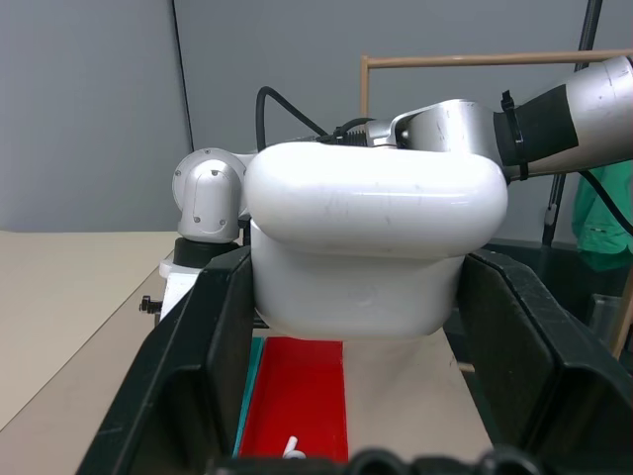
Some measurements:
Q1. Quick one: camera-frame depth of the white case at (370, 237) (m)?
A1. 0.075 m

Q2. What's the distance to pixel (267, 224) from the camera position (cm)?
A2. 7.5 cm

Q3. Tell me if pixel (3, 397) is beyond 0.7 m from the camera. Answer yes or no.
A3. no

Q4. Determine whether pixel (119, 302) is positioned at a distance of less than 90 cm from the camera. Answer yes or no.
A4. yes

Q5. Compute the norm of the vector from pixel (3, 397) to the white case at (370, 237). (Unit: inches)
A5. 15.4 in

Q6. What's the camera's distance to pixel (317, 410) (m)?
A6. 0.300 m

